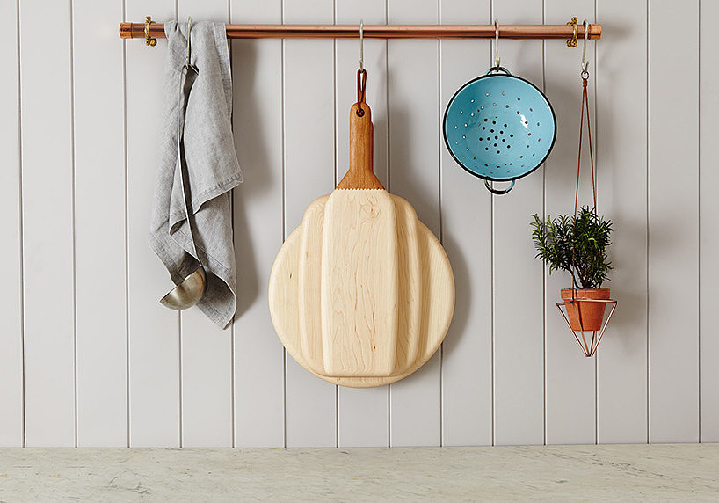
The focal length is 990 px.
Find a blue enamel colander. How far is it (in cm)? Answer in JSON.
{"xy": [499, 127], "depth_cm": 195.9}
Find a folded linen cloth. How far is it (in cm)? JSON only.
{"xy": [199, 169], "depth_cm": 191.5}
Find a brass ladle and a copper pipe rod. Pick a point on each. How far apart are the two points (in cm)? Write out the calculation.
Brass ladle: pixel (197, 276), depth ≈ 193.9 cm
Copper pipe rod: pixel (376, 30), depth ≈ 195.1 cm
Gap in the image plane ≈ 60.0 cm
Depth gap = 195.1 − 193.9 = 1.2 cm
Straight-line distance = √(gap in the image plane² + depth gap²) = √(60.0² + 1.2²) = 60.0 cm
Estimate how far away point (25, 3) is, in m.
1.997
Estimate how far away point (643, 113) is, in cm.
202.7
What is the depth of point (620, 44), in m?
2.024
